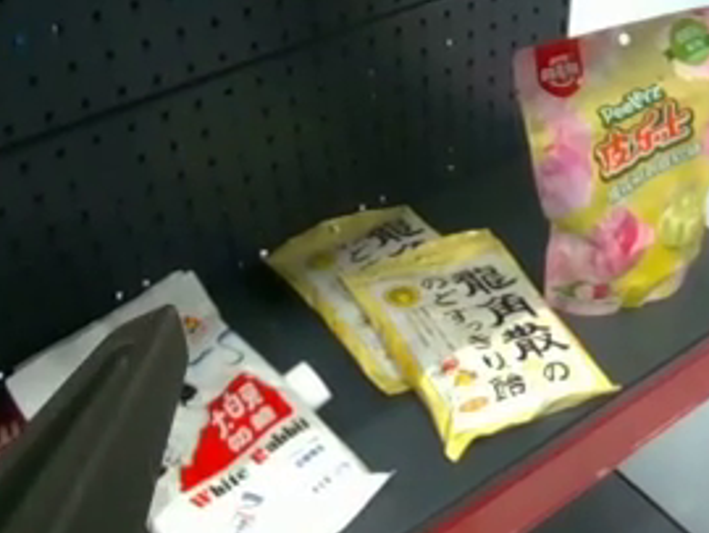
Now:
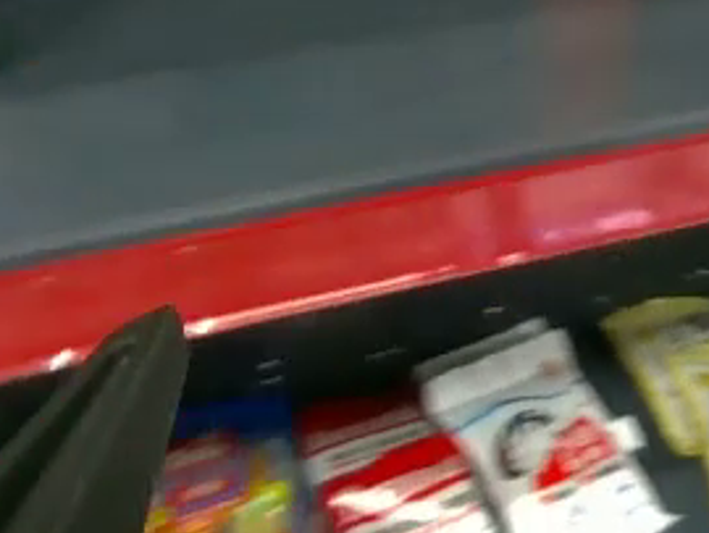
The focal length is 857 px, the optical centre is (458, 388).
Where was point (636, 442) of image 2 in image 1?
[318, 393]
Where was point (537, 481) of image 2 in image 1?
[185, 476]
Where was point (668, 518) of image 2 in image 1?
[376, 479]
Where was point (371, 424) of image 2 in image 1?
out of view
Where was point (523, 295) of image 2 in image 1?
[146, 244]
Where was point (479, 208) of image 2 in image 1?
out of view
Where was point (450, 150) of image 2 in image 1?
out of view
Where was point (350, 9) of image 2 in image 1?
out of view
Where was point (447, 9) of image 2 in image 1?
out of view
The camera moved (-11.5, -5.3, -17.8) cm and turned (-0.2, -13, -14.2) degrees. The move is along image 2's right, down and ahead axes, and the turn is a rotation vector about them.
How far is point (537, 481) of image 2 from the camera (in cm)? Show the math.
Match in image 1: (185, 476)
Lens distortion: small
With the camera's turn undone = (185, 476) rotated by (0.2, 13, 14.2) degrees = (374, 426)
Disparity in x = 374 − 537 = -163 px
Pixels from centre = 374 − 458 = -84 px
Depth = (focal length × move right − pixels from centre × move ahead) ÷ disparity = (857 × (-11.5) − (-84) × (-17.8)) ÷ (-163) = (-9855.5 − 1495.2) ÷ (-163) = -11350.7 ÷ (-163) = 69.6 cm
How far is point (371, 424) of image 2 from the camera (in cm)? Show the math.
Match in image 1: out of view, so can't triangulate
Estimated depth ≈ 77.8 cm
